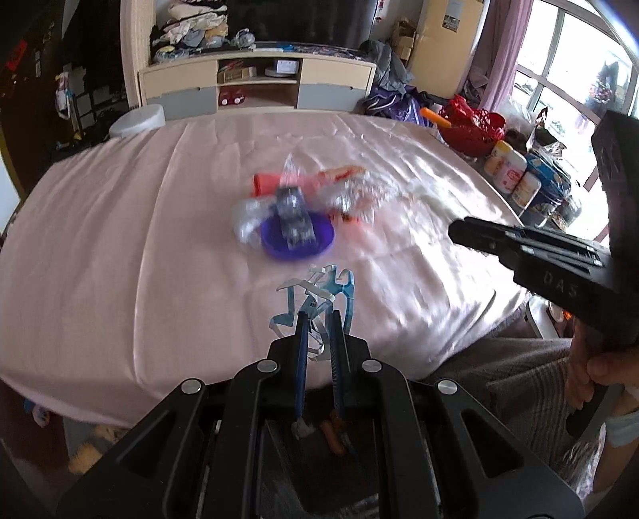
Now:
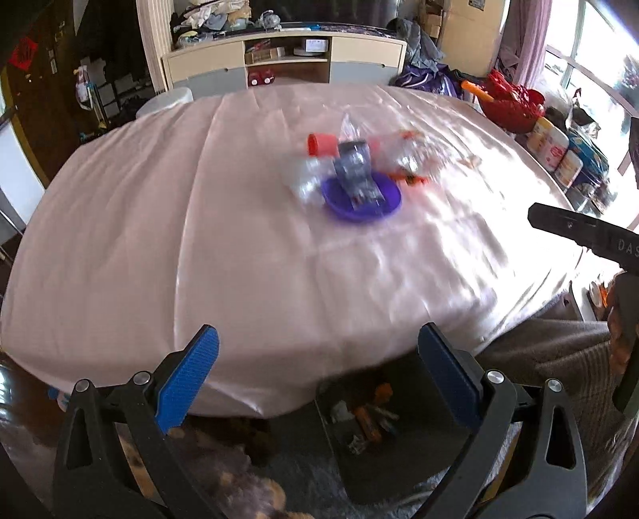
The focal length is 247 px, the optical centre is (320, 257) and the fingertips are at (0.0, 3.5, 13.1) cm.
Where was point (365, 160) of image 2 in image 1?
[298, 203]
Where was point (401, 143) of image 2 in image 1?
[335, 185]
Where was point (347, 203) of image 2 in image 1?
[282, 242]
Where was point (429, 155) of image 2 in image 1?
[364, 194]
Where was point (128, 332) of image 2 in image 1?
[97, 356]
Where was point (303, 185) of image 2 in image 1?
[243, 226]
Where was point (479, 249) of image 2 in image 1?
[412, 281]
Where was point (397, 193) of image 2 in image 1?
[331, 231]
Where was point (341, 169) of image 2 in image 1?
[276, 212]
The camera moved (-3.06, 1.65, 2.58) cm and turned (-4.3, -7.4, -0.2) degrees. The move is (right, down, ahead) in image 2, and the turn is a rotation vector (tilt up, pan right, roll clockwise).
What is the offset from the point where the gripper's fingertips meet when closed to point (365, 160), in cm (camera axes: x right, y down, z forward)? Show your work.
In image 1: (298, 203)
Lens distortion: too large to triangulate
Estimated depth ≈ 19.8 cm
Right of the camera ≈ 3.8 cm
Down from the camera ≈ -8.3 cm
Offset = (right, down, depth) - fingertips = (3.8, -8.3, 19.8) - (0.0, 3.5, 13.1) = (3.8, -11.8, 6.7) cm
Between the fingers? no
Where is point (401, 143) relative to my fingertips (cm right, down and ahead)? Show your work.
In image 1: (335, 185)
Lens distortion: too large to triangulate
Estimated depth ≈ 21.3 cm
Right of the camera ≈ 7.8 cm
Down from the camera ≈ -11.0 cm
Offset = (right, down, depth) - fingertips = (7.8, -11.0, 21.3) - (0.0, 3.5, 13.1) = (7.8, -14.5, 8.2) cm
Between the fingers? no
